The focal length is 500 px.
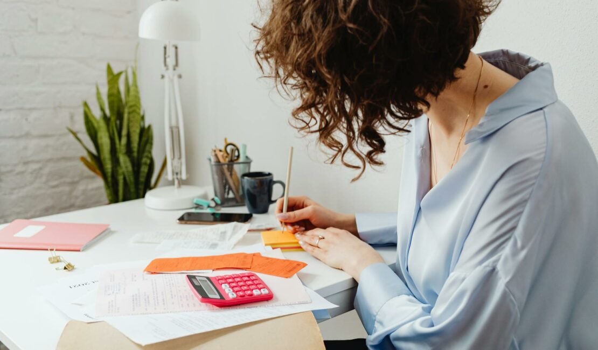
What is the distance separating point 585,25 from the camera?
3.06 feet

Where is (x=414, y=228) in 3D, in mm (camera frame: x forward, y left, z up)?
(870, -203, -94)

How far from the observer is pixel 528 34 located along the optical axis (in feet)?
3.34

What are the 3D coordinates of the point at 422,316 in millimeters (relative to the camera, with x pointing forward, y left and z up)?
(726, -180, -207)

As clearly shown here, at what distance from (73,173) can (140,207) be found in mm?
624

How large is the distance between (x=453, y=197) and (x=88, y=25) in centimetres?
159

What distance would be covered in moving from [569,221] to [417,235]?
26 centimetres

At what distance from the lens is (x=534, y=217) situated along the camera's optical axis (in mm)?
631

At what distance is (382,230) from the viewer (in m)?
1.09

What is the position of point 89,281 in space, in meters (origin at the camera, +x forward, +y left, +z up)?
(0.87, 0.37, -0.19)

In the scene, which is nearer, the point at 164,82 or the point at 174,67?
the point at 174,67

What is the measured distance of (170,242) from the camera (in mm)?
1089

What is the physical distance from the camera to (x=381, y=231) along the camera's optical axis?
1.09 metres

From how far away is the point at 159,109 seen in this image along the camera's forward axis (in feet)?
6.39

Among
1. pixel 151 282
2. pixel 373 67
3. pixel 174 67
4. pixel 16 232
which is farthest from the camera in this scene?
pixel 174 67

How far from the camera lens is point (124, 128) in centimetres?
167

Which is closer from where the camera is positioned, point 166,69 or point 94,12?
point 166,69

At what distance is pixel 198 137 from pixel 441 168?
1.15 meters

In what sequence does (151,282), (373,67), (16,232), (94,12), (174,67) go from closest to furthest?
(373,67)
(151,282)
(16,232)
(174,67)
(94,12)

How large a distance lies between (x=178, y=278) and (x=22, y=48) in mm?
1256

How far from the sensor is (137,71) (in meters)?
2.01

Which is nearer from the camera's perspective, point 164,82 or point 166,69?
point 166,69

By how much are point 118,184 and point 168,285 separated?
1.01m
